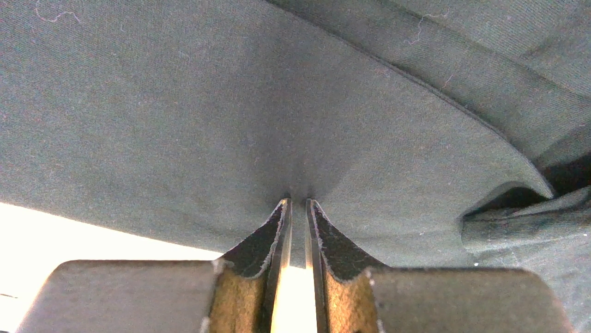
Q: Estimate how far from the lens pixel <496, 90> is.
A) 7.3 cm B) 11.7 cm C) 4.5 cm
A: B
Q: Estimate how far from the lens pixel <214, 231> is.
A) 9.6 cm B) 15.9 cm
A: B
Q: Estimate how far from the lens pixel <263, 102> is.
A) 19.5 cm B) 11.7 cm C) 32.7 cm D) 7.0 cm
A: B
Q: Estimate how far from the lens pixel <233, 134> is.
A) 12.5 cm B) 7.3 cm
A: A
